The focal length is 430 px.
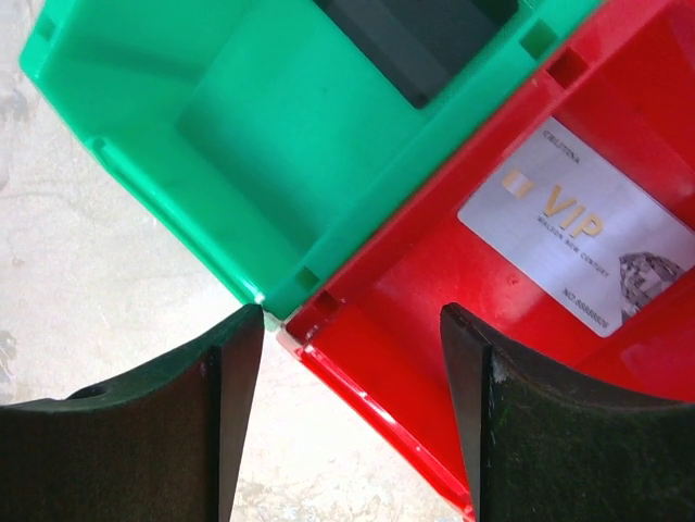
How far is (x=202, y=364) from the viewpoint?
92mm

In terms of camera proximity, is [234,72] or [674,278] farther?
[234,72]

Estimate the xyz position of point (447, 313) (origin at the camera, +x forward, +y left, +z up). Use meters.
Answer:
(0.140, -0.031, -0.015)

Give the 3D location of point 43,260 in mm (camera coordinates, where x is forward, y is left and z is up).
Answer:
(258, 190, 4)

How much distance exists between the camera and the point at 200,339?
109 millimetres

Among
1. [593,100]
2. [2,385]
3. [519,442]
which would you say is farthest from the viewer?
[2,385]

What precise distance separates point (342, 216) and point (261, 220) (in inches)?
3.73

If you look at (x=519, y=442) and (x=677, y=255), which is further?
(x=677, y=255)

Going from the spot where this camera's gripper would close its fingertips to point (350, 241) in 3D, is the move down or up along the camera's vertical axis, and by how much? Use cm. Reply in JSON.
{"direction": "up", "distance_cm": 2.3}

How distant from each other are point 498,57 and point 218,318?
7.55 inches

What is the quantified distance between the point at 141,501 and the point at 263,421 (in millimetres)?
189

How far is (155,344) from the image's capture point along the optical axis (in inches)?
10.02

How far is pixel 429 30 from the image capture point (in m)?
0.174

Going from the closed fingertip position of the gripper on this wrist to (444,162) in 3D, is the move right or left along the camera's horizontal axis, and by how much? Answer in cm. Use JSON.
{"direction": "right", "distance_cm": 2.6}

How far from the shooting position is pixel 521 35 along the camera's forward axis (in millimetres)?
104

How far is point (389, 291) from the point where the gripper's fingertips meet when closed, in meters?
0.061

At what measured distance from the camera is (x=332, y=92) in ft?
0.629

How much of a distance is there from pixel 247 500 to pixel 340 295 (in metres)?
0.205

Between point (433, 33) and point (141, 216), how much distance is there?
0.175 m

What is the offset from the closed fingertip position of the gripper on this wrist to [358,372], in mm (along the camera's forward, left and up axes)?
(35, -3, -30)

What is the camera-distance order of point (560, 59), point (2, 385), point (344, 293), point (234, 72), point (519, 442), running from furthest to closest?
1. point (2, 385)
2. point (234, 72)
3. point (344, 293)
4. point (560, 59)
5. point (519, 442)

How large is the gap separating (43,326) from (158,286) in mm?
98

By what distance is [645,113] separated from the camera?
0.536 feet

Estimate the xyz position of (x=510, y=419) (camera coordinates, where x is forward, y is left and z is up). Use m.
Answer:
(0.085, -0.031, -0.030)

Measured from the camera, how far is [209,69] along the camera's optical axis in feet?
0.654

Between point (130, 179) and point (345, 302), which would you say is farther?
point (130, 179)

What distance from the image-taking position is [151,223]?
232 millimetres
